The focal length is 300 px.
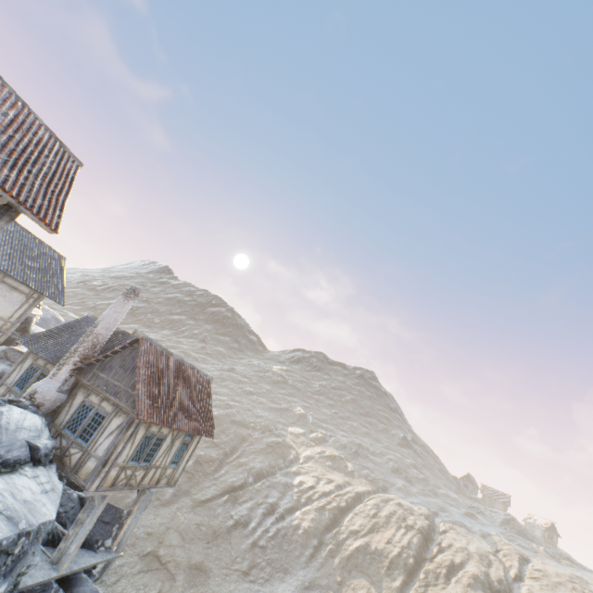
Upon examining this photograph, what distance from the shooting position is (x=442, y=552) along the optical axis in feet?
113

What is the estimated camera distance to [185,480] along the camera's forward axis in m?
34.7

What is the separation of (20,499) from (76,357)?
6659 mm

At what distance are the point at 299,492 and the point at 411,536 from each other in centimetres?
1431

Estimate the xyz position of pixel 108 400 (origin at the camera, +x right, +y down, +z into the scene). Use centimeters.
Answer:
(-834, 463, 1317)

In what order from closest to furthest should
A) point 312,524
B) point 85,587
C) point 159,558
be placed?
point 85,587, point 159,558, point 312,524

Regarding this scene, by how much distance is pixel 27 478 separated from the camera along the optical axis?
9.93m

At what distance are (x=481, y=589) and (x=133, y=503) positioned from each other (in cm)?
3552

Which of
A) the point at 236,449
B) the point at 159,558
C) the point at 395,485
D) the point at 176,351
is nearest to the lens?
the point at 159,558

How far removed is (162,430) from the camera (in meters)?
14.3

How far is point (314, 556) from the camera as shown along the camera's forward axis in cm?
3061

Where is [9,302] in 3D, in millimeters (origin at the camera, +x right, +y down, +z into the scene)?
(-16850, 354, 17422)

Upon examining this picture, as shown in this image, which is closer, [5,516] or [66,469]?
[5,516]

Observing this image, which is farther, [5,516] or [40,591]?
[40,591]

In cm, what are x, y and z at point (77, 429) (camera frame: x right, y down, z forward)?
(-946, 574, 1280)

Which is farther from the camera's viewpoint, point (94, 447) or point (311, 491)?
point (311, 491)

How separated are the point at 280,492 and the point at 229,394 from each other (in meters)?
30.8

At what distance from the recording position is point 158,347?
15.3 m

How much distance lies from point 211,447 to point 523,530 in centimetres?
6322

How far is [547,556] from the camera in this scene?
4528 cm

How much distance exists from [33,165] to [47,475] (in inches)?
420

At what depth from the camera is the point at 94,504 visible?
41.4 ft

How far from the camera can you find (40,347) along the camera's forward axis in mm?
15914
